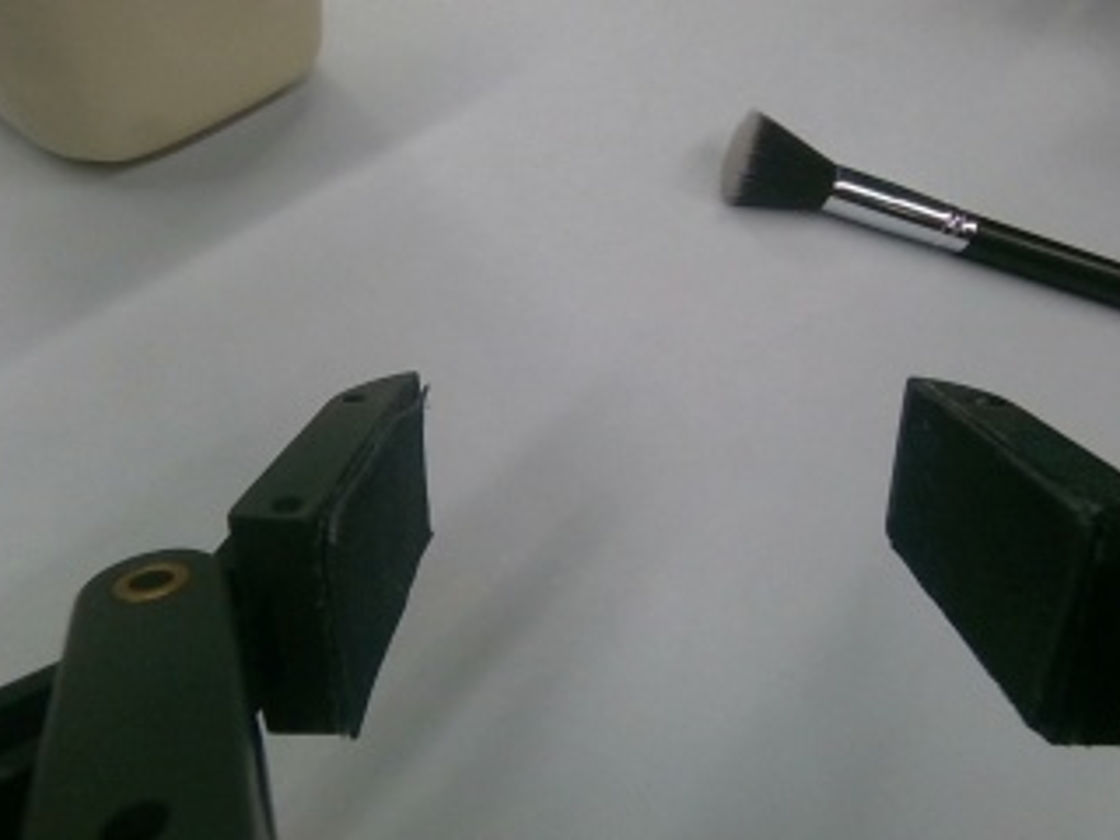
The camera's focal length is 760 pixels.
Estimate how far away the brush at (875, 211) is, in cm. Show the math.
Real span ≈ 12.8 cm
Edges: (728, 151), (1104, 304)
Apparent span = √((1104 - 728)² + (304 - 151)²) = 406 px
Distance = focal length × real span / apparent span = 760 × 12.8 / 406 = 24.0 cm
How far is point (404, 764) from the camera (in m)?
0.138
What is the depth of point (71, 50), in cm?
15.8
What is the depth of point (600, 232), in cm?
21.1
